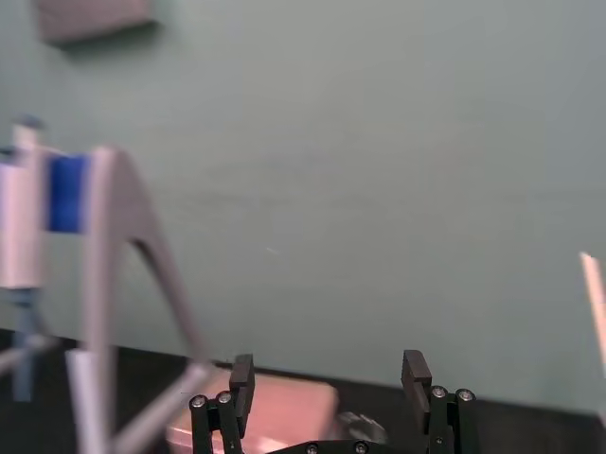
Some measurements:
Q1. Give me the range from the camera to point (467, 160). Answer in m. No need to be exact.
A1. 0.57m.

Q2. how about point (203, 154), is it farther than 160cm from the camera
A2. No.

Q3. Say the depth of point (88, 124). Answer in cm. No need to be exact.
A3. 77cm.

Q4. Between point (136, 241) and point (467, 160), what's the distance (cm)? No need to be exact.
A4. 48cm.

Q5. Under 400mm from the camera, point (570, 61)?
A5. No.

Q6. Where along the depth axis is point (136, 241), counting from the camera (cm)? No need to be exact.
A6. 33cm.

